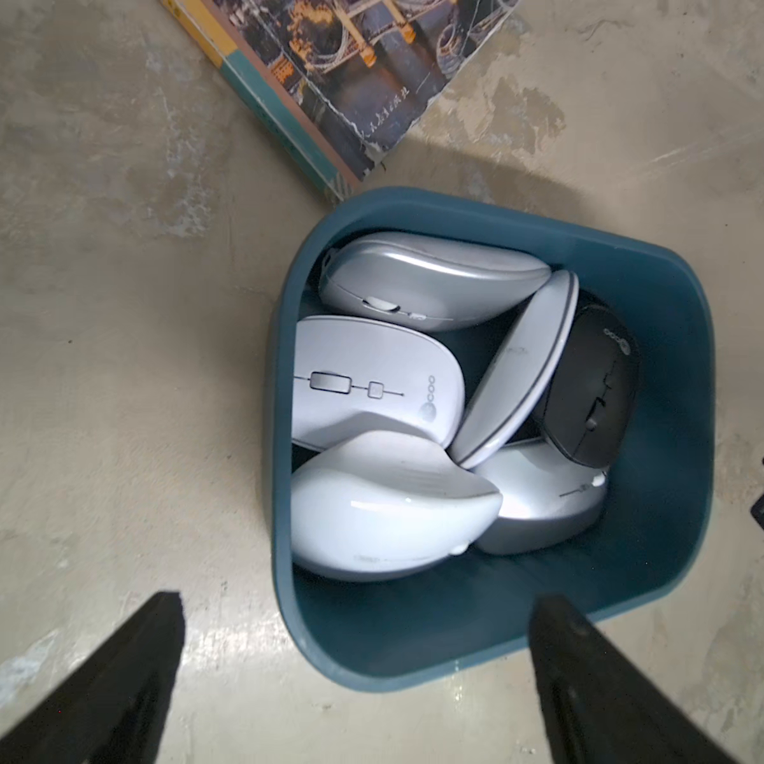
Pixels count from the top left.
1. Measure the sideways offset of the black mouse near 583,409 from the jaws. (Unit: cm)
11.7 centimetres to the right.
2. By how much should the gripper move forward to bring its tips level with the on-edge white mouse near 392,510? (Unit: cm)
Approx. 5.8 centimetres.
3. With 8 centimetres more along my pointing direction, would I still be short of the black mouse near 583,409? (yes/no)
Yes.
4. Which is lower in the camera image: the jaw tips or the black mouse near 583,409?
The jaw tips.
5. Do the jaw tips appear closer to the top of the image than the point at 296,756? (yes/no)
Yes.
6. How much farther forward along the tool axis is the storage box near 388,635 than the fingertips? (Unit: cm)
Approx. 4.1 centimetres.
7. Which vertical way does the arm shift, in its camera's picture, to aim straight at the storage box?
Down.
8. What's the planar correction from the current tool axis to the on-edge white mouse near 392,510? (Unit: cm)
1.1 centimetres to the right, 2.8 centimetres down.
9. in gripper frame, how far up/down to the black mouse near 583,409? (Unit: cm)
3.2 centimetres down.
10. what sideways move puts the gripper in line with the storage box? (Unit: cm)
1.0 centimetres to the right.
